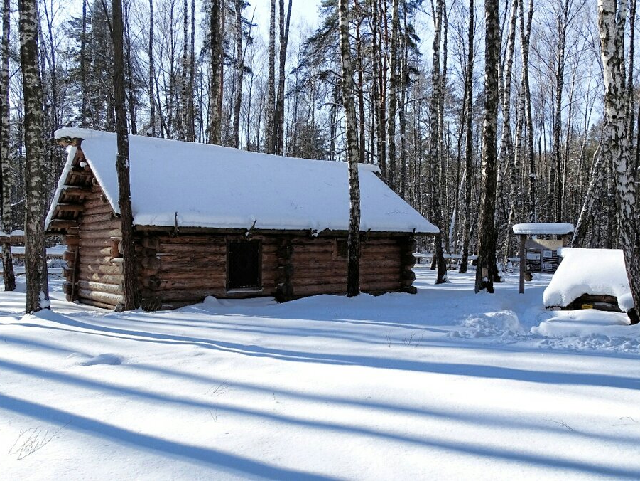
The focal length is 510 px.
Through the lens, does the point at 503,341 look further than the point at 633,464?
Yes

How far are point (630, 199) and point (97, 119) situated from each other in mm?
30060

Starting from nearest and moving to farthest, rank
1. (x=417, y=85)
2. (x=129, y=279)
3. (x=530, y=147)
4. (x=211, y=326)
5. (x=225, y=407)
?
(x=225, y=407)
(x=211, y=326)
(x=129, y=279)
(x=530, y=147)
(x=417, y=85)

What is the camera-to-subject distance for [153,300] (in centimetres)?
1182

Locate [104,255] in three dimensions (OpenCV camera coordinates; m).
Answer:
(-5.53, 0.39, 13.60)

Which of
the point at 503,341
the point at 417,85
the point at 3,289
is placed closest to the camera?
the point at 503,341

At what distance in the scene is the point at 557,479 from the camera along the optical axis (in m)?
2.94

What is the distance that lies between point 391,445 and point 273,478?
870mm

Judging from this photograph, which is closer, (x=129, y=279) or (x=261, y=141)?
(x=129, y=279)

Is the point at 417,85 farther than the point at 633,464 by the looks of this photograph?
Yes

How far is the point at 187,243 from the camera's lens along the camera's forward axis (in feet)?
40.8

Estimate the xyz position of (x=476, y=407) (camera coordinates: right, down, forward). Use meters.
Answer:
(1.32, 1.40, 4.20)

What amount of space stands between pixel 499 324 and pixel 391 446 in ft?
18.5

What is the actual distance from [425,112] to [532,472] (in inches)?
1427

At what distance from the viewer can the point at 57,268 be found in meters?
23.5

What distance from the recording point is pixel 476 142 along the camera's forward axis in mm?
36616

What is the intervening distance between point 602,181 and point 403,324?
49.5ft

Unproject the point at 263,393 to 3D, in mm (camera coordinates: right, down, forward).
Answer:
(-532, 1448, 4901)

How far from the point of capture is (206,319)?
10.0 meters

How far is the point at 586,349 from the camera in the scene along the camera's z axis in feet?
20.8

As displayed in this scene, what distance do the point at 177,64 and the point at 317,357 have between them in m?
30.4

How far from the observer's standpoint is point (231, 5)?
2681 centimetres

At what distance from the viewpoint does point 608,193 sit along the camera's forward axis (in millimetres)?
24656
